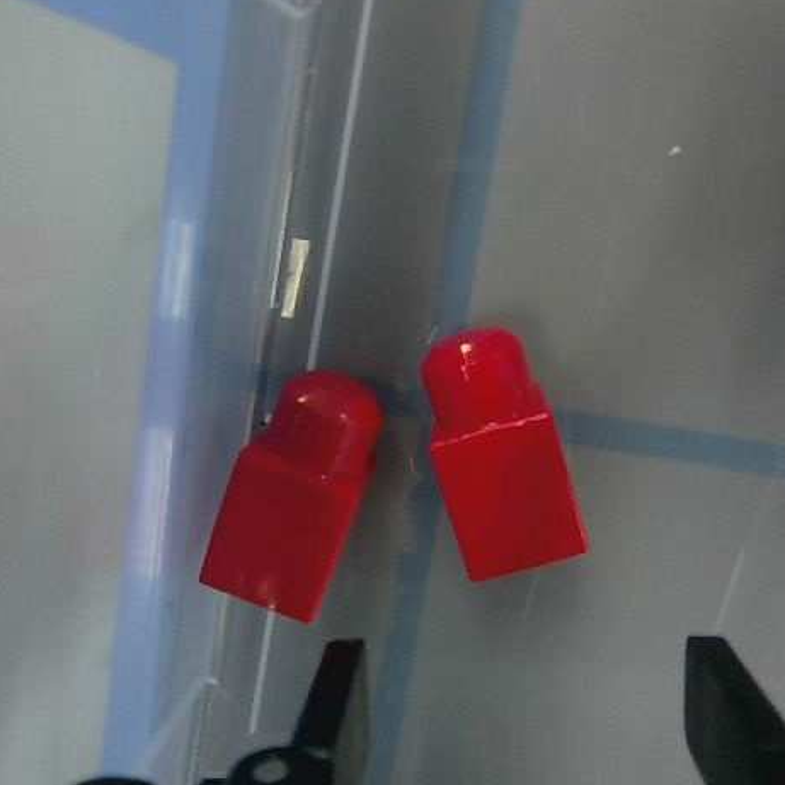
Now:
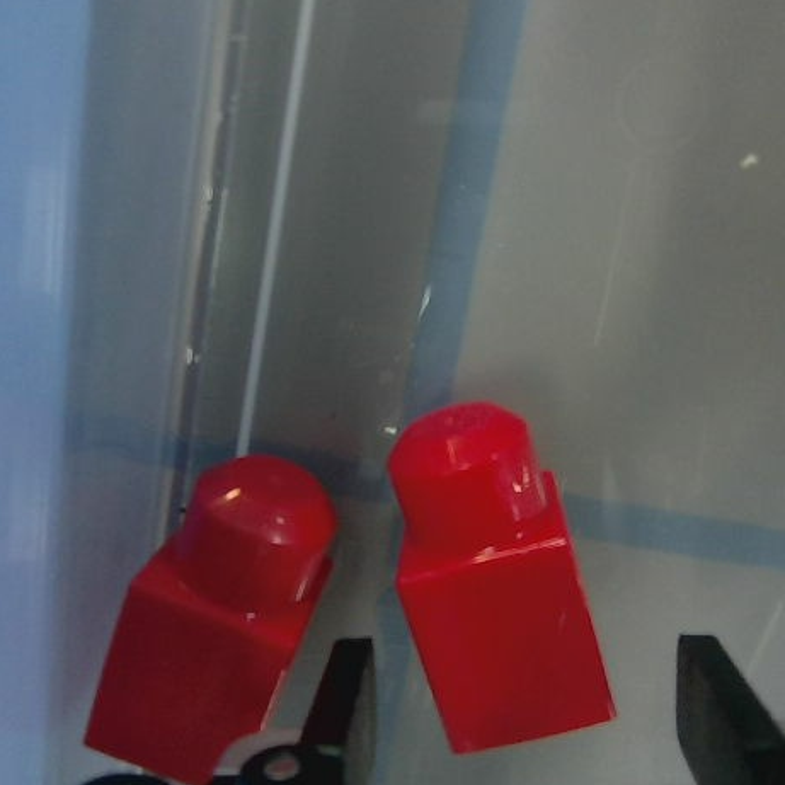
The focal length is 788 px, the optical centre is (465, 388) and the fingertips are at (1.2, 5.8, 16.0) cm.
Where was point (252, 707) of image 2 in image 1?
[325, 548]
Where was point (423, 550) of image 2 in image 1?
[446, 426]
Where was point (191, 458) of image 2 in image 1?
[270, 384]
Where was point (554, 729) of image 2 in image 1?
[542, 560]
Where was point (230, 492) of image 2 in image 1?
[309, 392]
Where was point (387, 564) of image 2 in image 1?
[417, 464]
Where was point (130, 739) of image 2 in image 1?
[234, 576]
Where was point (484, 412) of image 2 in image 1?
[488, 329]
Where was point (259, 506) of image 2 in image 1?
[330, 399]
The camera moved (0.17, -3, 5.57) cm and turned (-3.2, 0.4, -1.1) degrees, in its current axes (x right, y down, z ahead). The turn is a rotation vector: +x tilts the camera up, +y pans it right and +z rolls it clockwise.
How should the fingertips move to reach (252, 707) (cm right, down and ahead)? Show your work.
In image 1: (325, 548)
Lens distortion: small
With the camera's turn undone = (325, 548) rotated by (3.2, -0.4, 1.1) degrees = (318, 500)
Disparity in y = 500 - 707 = -207 px
Pixels from centre = 500 - 388 = 112 px
Depth = (focal length * move down - pixels from centre * move ahead) / disparity = (788 * (-3) - 112 * 5.57) / (-207) = (-2364 - 623.84) / (-207) = -2987.84 / (-207) = 14.4 cm
Right of the camera = (x - centre x) * depth / focal length = (252 - 465) * 14.4 / 788 = -3.9 cm
Down from the camera = (y - centre y) * depth / focal length = (707 - 388) * 14.4 / 788 = 5.8 cm
Offset = (right, down, depth) - fingertips = (-3.9, 5.8, 14.4) - (1.2, 5.8, 16.0) = (-5.1, 0.0, -1.6) cm
Would closing now pinch that exact spot? no
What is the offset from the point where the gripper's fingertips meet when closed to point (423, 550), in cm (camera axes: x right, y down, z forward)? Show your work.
In image 1: (446, 426)
Lens distortion: small
With the camera's turn undone = (446, 426) rotated by (3.2, -0.4, 1.1) degrees = (440, 382)
Disparity in y = 382 - 550 = -168 px
Pixels from centre = 382 - 388 = -6 px
Depth = (focal length * move down - pixels from centre * move ahead) / disparity = (788 * (-3) - (-6) * 5.57) / (-168) = (-2364 - (-33.42)) / (-168) = -2330.58 / (-168) = 13.9 cm
Right of the camera = (x - centre x) * depth / focal length = (423 - 465) * 13.9 / 788 = -0.7 cm
Down from the camera = (y - centre y) * depth / focal length = (550 - 388) * 13.9 / 788 = 2.9 cm
Offset = (right, down, depth) - fingertips = (-0.7, 2.9, 13.9) - (1.2, 5.8, 16.0) = (-1.9, -2.9, -2.1) cm
Would closing now pinch that exact spot? no
